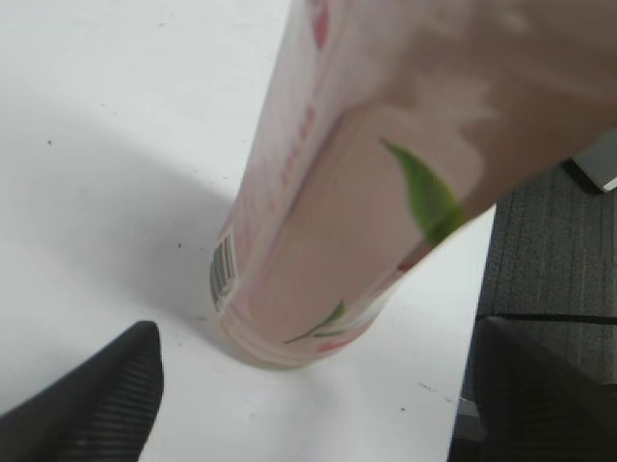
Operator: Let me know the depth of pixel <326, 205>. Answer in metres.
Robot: Approximately 0.096 m
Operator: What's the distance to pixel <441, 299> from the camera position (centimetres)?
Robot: Approximately 22.1 cm
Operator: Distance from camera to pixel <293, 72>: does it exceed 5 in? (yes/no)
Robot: No
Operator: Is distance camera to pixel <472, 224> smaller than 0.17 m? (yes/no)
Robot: No
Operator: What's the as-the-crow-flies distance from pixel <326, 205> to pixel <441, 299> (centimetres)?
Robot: Approximately 14.3 cm
